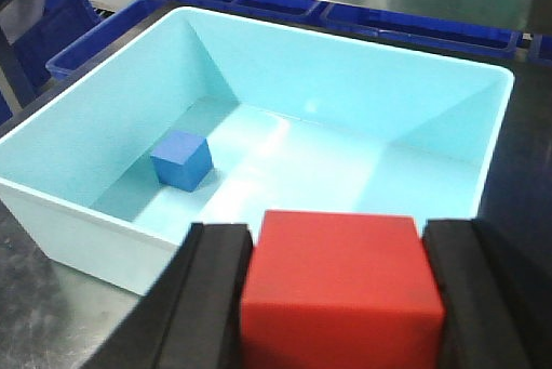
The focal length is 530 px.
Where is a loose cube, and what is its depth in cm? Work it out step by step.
Location: (182, 159)
Endpoints: (154, 150), (211, 169)
Apparent span = √((211 − 154)² + (169 − 150)²) = 60 px
True span ≈ 5.2 cm
Depth = focal length × true span / apparent span = 530 × 5.2 / 60 = 45.9 cm
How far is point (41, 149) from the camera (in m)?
0.397
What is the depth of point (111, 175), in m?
0.463
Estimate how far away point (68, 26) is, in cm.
133.1
